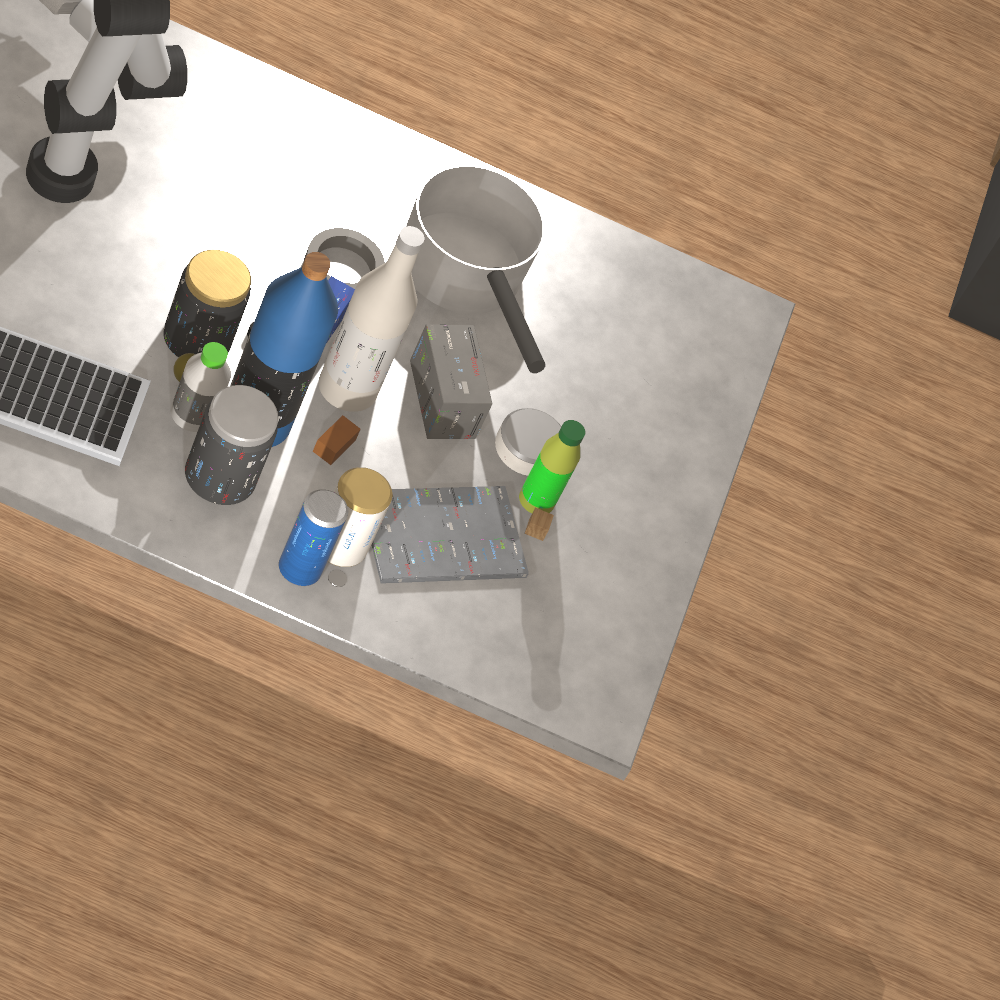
Operator: Does a 0.03 m opening suffice to grasp the can @ (313, 537) across its width?
[A] No [B] Yes
Robot: [A]
Operator: camera to the book distance pls
[A] 6.2 m [B] 9.6 m [C] 4.0 m
Robot: [C]
Operator: Work out how long the book is.
[A] 0.1 m [B] 0.2 m
Robot: [B]
Operator: Estimate the distance from the camera to the can @ (313, 537).
[A] 3.8 m [B] 6.0 m
Robot: [A]
Operator: In this picture, how far from the camera is the pot?
[A] 8.4 m [B] 4.3 m [C] 16.6 m
Robot: [B]
